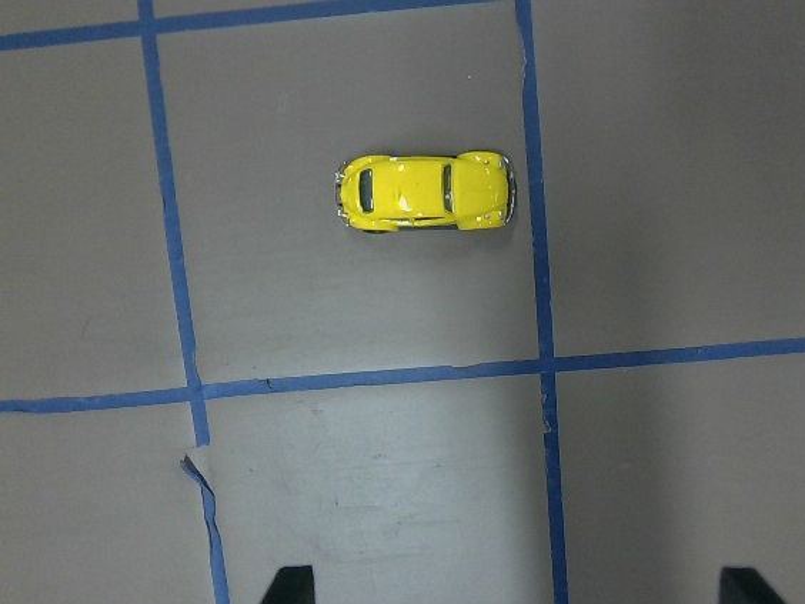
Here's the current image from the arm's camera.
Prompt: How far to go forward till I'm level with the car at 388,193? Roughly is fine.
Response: Around 10 inches to go.

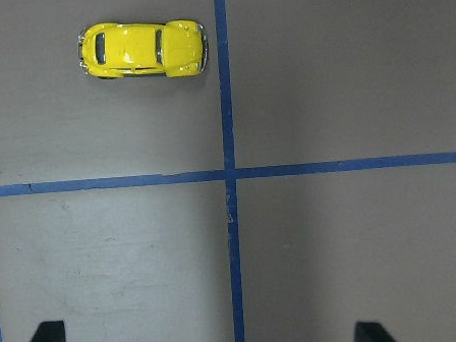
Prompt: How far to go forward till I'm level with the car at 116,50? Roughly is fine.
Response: Around 10 inches to go.

